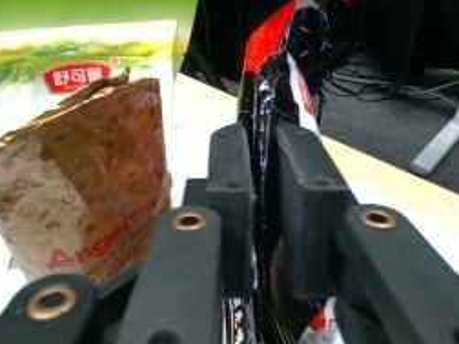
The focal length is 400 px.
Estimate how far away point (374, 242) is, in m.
0.061
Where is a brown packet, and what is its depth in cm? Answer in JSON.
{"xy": [70, 182], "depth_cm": 17.1}
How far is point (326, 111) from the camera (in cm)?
169.5
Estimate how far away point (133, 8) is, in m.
0.252
